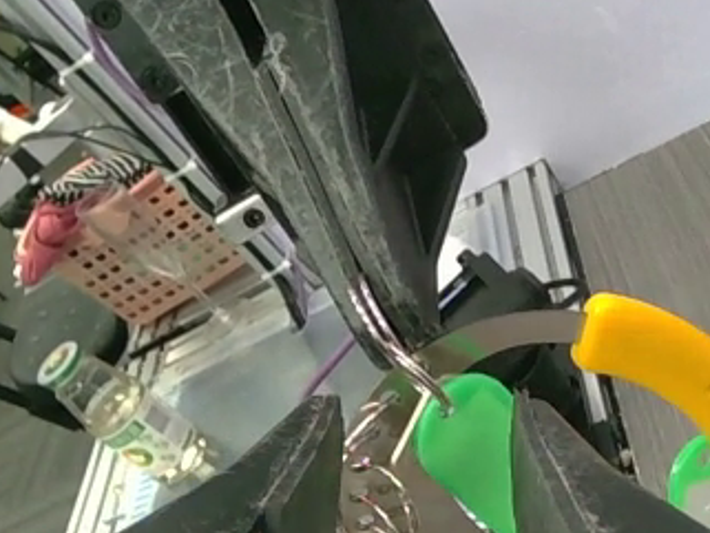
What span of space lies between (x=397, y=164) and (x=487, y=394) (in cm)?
6.5

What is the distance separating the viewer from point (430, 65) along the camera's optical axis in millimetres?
220

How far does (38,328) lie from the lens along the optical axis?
1.760m

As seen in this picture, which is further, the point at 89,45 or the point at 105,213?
the point at 105,213

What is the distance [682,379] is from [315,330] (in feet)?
2.401

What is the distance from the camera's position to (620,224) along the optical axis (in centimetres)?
73.6

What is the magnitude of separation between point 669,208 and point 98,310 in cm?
122.0

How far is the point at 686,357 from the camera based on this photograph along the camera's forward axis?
183 millimetres

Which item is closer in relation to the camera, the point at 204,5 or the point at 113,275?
the point at 204,5

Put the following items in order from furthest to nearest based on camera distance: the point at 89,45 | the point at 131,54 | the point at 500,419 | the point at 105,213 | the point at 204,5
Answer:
the point at 105,213 → the point at 89,45 → the point at 131,54 → the point at 204,5 → the point at 500,419

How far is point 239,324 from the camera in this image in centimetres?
100.8

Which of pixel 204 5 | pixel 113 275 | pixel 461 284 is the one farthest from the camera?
pixel 113 275

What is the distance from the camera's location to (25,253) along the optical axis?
104.0 centimetres

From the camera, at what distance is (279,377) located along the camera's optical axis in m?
0.887

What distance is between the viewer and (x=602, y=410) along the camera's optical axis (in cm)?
60.5

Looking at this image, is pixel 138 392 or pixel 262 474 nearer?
pixel 262 474

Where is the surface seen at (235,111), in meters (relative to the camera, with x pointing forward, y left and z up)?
(0.184, 0.024, 0.032)

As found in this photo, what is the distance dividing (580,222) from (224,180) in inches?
22.84

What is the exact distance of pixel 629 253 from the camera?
70.3cm

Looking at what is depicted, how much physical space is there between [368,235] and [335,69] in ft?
0.120

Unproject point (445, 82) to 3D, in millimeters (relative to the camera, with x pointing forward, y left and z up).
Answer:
(222, -23, 47)

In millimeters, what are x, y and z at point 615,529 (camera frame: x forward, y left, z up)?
(84, -26, -26)

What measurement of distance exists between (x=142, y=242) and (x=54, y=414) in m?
0.843
